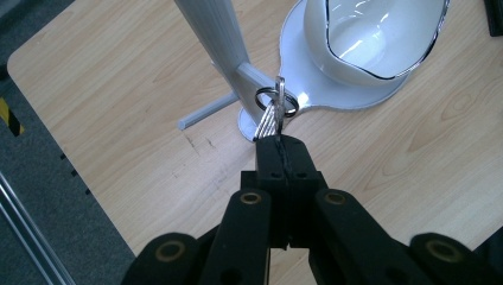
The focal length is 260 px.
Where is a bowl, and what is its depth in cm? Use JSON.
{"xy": [370, 37], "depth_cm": 31.7}
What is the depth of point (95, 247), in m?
0.986
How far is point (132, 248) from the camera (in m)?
0.332
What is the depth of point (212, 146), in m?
0.336
